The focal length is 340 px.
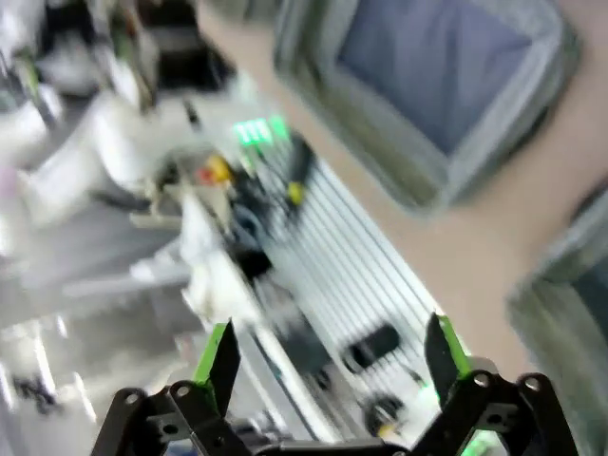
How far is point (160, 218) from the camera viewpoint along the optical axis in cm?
240.9

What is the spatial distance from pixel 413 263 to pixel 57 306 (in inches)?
130.71

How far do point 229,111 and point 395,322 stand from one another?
1.903ft

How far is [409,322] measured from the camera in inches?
23.78

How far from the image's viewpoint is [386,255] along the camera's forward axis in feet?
2.016

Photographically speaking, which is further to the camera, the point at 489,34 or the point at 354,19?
the point at 354,19

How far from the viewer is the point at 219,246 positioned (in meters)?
1.008

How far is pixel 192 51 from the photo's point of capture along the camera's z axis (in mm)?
2249

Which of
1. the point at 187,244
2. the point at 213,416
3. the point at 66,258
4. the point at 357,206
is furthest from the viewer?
the point at 66,258

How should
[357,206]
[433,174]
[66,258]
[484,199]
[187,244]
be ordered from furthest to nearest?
[66,258], [187,244], [357,206], [433,174], [484,199]

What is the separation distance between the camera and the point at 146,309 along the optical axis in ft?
9.394

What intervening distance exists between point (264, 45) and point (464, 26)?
0.349 m

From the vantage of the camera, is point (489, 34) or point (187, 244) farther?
point (187, 244)

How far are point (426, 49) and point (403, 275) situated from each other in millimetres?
394

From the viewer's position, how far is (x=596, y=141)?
7.80 inches

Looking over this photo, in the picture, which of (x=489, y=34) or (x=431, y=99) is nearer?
(x=489, y=34)

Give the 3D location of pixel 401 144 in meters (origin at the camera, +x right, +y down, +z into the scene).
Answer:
(0.104, -0.097, 0.362)

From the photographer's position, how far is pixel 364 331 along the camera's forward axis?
0.723 m

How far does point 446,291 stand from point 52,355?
314.1 centimetres

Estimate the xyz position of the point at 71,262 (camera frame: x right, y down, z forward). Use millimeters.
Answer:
(-2374, 291, 2949)

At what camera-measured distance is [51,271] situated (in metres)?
2.788

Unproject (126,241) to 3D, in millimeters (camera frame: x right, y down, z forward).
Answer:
(-1901, 83, 3346)

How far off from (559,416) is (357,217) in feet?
1.949
